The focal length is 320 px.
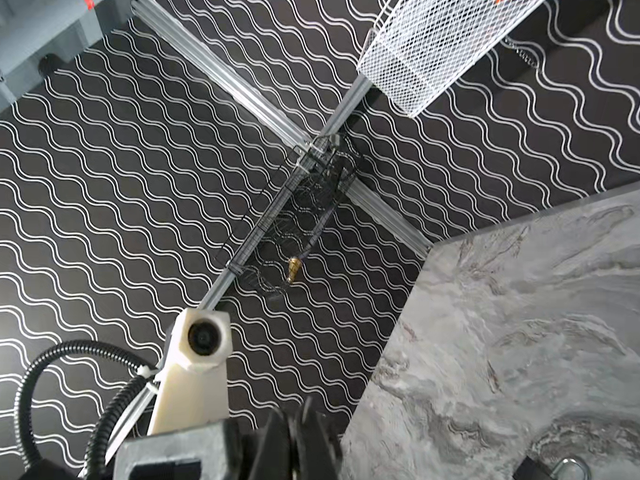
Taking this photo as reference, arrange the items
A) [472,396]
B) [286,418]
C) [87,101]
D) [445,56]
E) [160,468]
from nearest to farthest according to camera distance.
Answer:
[286,418] → [160,468] → [445,56] → [472,396] → [87,101]

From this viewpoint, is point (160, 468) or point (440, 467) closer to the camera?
point (160, 468)

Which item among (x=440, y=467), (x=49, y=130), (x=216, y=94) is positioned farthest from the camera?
(x=216, y=94)

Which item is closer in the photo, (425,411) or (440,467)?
(440,467)

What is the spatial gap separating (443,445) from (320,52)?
26.51 inches

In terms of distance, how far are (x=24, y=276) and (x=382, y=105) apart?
2.498ft

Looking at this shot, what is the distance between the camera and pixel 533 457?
0.371 m

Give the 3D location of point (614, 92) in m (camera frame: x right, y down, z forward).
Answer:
(0.383, -0.180, 0.451)

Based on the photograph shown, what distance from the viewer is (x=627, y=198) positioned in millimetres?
482

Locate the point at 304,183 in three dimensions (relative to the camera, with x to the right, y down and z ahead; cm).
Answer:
(-4.5, -13.4, 80.7)

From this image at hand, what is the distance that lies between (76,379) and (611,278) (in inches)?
33.61

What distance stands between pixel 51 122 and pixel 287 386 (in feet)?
2.402

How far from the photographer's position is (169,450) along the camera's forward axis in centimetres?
11.0

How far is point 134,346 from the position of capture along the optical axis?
598 millimetres

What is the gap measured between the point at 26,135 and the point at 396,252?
0.888 metres

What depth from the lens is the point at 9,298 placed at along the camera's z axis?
1.741 ft

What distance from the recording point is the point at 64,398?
53.7 cm

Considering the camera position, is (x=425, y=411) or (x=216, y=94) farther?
(x=216, y=94)

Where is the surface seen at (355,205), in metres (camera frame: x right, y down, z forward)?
(0.091, -0.087, 0.879)

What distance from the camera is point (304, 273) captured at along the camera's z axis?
779mm

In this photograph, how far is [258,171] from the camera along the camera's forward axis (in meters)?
0.784

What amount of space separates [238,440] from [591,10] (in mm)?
558

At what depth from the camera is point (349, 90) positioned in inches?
24.31
